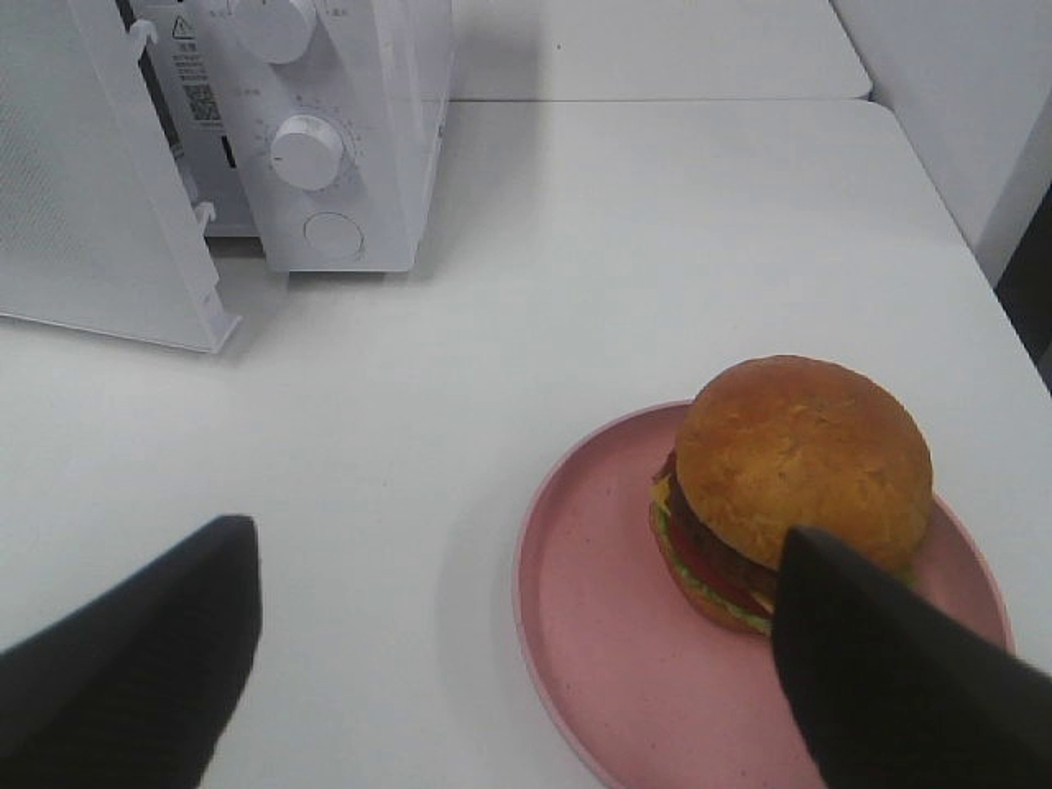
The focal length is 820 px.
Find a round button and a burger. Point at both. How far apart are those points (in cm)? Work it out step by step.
Round button: pixel (275, 28), depth ≈ 39.2 cm
Burger: pixel (791, 442), depth ≈ 29.8 cm
Difference in the image plane ≈ 28.5 cm
Depth difference = 39.2 − 29.8 = 9.4 cm
Distance = √(difference in the image plane² + depth difference²) = √(28.5² + 9.4²) = 30.0 cm
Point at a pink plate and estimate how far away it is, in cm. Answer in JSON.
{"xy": [666, 699], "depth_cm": 32.6}
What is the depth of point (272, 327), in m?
0.496
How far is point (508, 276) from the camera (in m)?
0.520
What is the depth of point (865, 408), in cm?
30.7
